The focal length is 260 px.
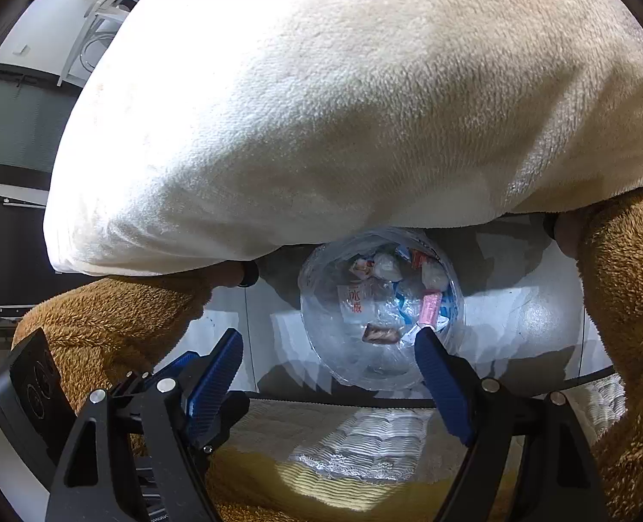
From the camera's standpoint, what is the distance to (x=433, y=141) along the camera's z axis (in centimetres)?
8.4

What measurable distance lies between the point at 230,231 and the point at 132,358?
0.806 feet

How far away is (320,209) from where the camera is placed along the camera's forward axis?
147mm

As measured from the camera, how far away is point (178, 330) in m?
0.36

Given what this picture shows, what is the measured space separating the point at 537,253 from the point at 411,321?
276mm

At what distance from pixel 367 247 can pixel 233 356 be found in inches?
14.97

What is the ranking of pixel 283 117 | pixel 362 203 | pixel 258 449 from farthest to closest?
pixel 258 449 > pixel 362 203 > pixel 283 117

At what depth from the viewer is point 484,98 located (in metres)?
0.06

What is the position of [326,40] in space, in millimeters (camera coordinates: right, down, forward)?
(1, -68, 61)

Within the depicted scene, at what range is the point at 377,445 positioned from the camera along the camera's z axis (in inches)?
11.06

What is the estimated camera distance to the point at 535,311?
1.177ft

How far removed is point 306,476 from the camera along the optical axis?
0.22 meters

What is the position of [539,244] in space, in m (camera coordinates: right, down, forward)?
(0.398, -0.032, 0.359)

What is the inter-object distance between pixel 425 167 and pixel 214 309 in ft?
2.46

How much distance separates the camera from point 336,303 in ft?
1.55

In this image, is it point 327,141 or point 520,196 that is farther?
point 520,196

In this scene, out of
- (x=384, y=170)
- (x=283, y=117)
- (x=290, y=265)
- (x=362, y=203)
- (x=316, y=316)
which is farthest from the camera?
(x=290, y=265)

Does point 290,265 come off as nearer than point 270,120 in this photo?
No

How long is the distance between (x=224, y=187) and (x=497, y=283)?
0.47m

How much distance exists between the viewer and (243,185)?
0.12m

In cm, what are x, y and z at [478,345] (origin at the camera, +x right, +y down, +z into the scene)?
(29.0, 15.6, 40.7)

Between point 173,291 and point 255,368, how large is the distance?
394mm

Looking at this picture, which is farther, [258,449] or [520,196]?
[258,449]
